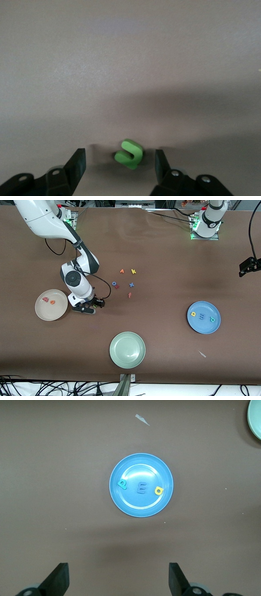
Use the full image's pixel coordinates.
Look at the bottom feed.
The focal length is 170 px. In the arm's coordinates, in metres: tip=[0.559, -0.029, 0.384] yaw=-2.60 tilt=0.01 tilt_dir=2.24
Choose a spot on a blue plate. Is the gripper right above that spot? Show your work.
Blue plate: pixel (140, 507)
Spot straight below the gripper: (126, 510)
Gap right in the image ≈ 0.042 m
Gap up in the image ≈ 0.008 m
Image right, in the arm's axes = (cos(yaw), sin(yaw)) = (cos(-2.60), sin(-2.60)) = (-0.857, -0.516)
Image up, in the arm's axes = (-sin(yaw), cos(yaw)) = (0.516, -0.857)
Move = gap right × image right + gap up × image up = 0.042 × (-0.857, -0.516) + 0.008 × (0.516, -0.857) = (-0.032, -0.029) m
Goal = tip + move = (0.559, -0.029) + (-0.032, -0.029) = (0.527, -0.058) m
Distance to move = √((-0.032)² + (-0.029)²) = 0.043 m
Lined up (within 0.02 m)? 0.043 ≥ 0.02, so no
